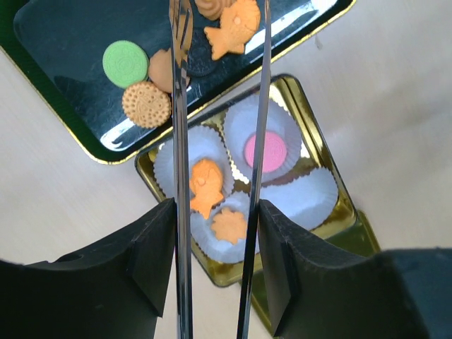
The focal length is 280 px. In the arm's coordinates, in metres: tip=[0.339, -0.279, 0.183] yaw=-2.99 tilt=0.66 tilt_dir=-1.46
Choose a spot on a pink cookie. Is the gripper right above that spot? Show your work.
Pink cookie: at (275, 150)
Where the gripper would land: (218, 156)
Offset right in the picture ≈ 0.062 m
Offset up in the picture ≈ 0.006 m
Picture right, in the arm's axes = (cos(yaw), sin(yaw)) = (cos(-2.99), sin(-2.99)) = (-0.989, -0.151)
Picture up, in the arm's axes = (-sin(yaw), cos(yaw)) = (0.151, -0.989)
Move = offset right * picture right + offset up * picture up = 0.062 * (-0.989, -0.151) + 0.006 * (0.151, -0.989) = (-0.060, -0.015) m
Goal = tip + move = (0.339, -0.279) + (-0.060, -0.015) = (0.279, -0.294) m
Distance to move = sqrt((-0.060)^2 + (-0.015)^2) = 0.062 m
Lined up (within 0.02 m)? 0.062 >= 0.02, so no
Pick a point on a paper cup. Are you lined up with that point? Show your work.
Paper cup: at (306, 200)
Where the gripper would land: (218, 156)
Offset right in the picture ≈ 0.100 m
Offset up in the picture ≈ -0.054 m
Picture right, in the arm's axes = (cos(yaw), sin(yaw)) = (cos(-2.99), sin(-2.99)) = (-0.989, -0.151)
Picture up, in the arm's axes = (-sin(yaw), cos(yaw)) = (0.151, -0.989)
Move = offset right * picture right + offset up * picture up = 0.100 * (-0.989, -0.151) + (-0.054) * (0.151, -0.989) = (-0.107, 0.038) m
Goal = tip + move = (0.339, -0.279) + (-0.107, 0.038) = (0.232, -0.241) m
Distance to move = sqrt((-0.107)^2 + 0.038^2) = 0.114 m
Lined up (within 0.02 m)? 0.114 >= 0.02, so no
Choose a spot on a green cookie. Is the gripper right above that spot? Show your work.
Green cookie: at (124, 60)
Where the gripper would land: (218, 156)
Offset right in the picture ≈ -0.089 m
Offset up in the picture ≈ 0.097 m
Picture right, in the arm's axes = (cos(yaw), sin(yaw)) = (cos(-2.99), sin(-2.99)) = (-0.989, -0.151)
Picture up, in the arm's axes = (-sin(yaw), cos(yaw)) = (0.151, -0.989)
Move = offset right * picture right + offset up * picture up = -0.089 * (-0.989, -0.151) + 0.097 * (0.151, -0.989) = (0.103, -0.082) m
Goal = tip + move = (0.339, -0.279) + (0.103, -0.082) = (0.442, -0.361) m
Distance to move = sqrt(0.103^2 + (-0.082)^2) = 0.132 m
Lined up (within 0.02 m)? 0.132 >= 0.02, so no
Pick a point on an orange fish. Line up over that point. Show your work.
Orange fish: at (241, 18)
Where the gripper would land: (218, 156)
Offset right in the picture ≈ 0.023 m
Offset up in the picture ≈ 0.131 m
Picture right, in the arm's axes = (cos(yaw), sin(yaw)) = (cos(-2.99), sin(-2.99)) = (-0.989, -0.151)
Picture up, in the arm's axes = (-sin(yaw), cos(yaw)) = (0.151, -0.989)
Move = offset right * picture right + offset up * picture up = 0.023 * (-0.989, -0.151) + 0.131 * (0.151, -0.989) = (-0.003, -0.133) m
Goal = tip + move = (0.339, -0.279) + (-0.003, -0.133) = (0.336, -0.412) m
Distance to move = sqrt((-0.003)^2 + (-0.133)^2) = 0.133 m
Lined up already (within 0.02 m)? 0.133 >= 0.02, so no
